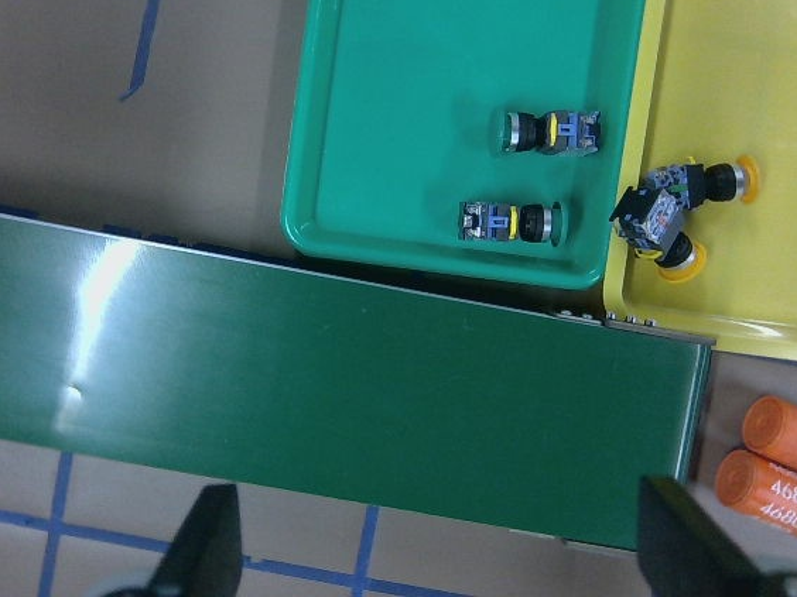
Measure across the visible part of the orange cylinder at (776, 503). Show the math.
Actual span: about 4.4 cm
Opposite edges: (768, 523), (791, 471)
Span in pixels = sqrt((791 - 768)^2 + (523 - 471)^2) = 57 px
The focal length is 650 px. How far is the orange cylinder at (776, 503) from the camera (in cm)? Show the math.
Distance = focal length * actual span / span in pixels = 650 * 4.4 / 57 = 50.2 cm
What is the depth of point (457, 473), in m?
0.452
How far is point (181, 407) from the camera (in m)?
0.450
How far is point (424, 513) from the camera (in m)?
0.452
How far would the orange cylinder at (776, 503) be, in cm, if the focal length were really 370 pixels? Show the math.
Distance = focal length * actual span / span in pixels = 370 * 4.4 / 57 = 28.6 cm
